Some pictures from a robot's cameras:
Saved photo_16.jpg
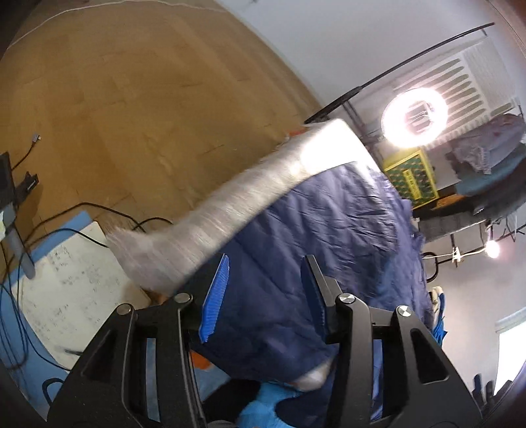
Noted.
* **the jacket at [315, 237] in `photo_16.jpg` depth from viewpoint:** 24.4 centimeters
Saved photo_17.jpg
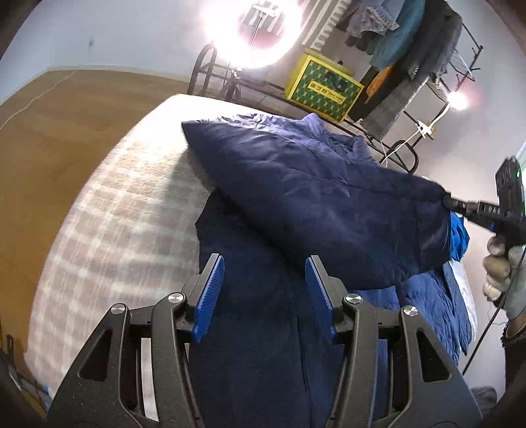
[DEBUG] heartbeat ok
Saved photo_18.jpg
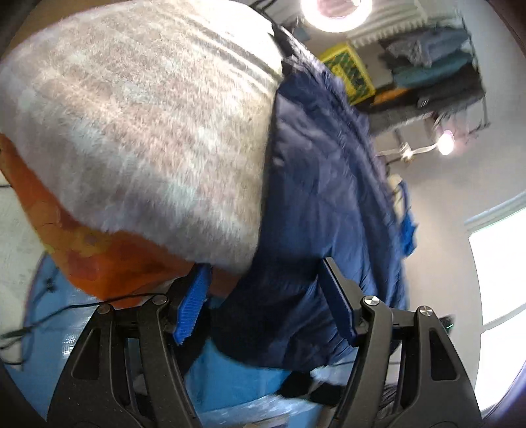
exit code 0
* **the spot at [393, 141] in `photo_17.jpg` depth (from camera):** 121.9 centimeters
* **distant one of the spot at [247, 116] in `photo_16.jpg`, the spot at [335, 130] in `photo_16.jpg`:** The spot at [247, 116] in `photo_16.jpg`
